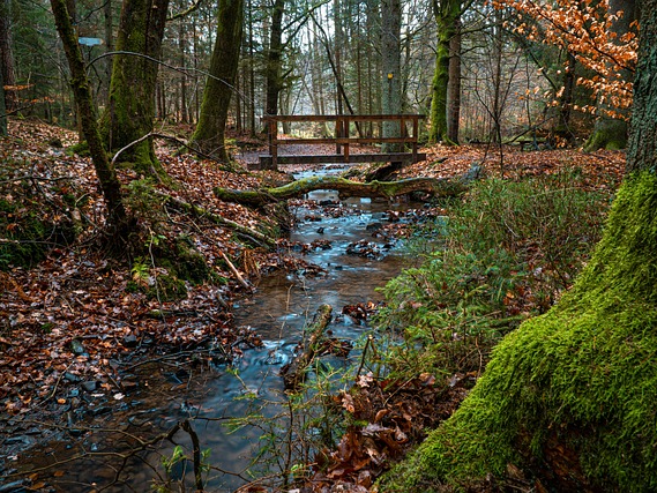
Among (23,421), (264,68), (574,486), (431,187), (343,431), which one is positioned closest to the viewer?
(574,486)

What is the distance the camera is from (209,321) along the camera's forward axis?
5.66 metres

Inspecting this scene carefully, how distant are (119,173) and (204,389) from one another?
17.0 ft

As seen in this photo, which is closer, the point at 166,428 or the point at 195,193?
the point at 166,428

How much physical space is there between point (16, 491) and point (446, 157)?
1452 centimetres

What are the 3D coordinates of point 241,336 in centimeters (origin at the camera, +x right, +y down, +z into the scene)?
(-105, 109, 537)

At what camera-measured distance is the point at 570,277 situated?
12.6 ft

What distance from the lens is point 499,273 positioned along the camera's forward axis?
4.44 m

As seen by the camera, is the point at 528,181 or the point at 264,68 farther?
the point at 264,68

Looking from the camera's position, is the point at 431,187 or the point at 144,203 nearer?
the point at 144,203

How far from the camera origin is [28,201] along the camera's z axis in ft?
20.4

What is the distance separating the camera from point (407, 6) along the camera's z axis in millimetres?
27282

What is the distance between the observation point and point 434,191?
1116 cm

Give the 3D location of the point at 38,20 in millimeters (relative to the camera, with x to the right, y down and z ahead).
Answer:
(-13076, -10221, 20204)

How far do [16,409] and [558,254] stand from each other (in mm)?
5025

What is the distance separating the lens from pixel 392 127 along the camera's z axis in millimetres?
17577

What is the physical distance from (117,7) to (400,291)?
22.3 metres

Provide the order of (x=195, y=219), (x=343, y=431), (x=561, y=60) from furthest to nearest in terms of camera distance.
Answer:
(x=561, y=60) > (x=195, y=219) > (x=343, y=431)

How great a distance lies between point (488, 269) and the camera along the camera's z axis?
4.19 m

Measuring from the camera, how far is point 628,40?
24.5ft

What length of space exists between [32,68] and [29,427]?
20.8 metres

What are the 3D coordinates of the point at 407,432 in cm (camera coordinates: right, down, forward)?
(49, 116, 274)

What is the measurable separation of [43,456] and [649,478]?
391 cm
